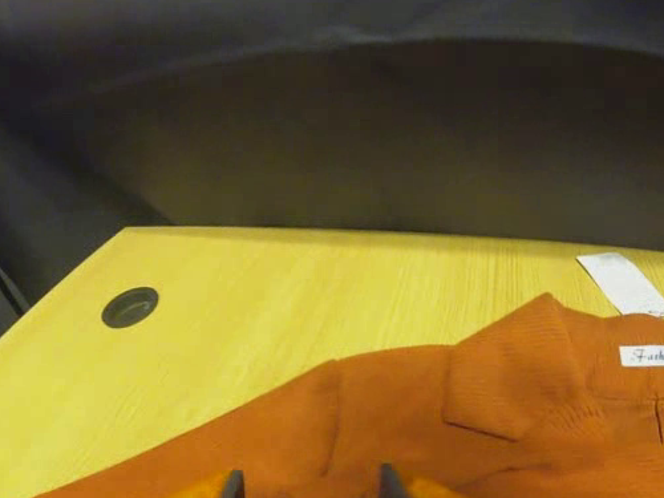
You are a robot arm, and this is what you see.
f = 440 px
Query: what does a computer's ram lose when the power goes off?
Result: the data stored in it
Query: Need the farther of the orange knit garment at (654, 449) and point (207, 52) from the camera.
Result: point (207, 52)
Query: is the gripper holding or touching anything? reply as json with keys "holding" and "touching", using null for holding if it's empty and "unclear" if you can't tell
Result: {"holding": "unclear", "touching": "unclear"}
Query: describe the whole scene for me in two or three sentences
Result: an orange knit garment with a collar and a white label lies on a yellowish wood-look table, with a white tag or slip near its neck. there's a dark round fitting in the tabletop on the left, and dark fabric-like material fills the background. the blurry tips of the gripper show at the bottom edge.
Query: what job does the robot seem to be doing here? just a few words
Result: handling or folding clothing
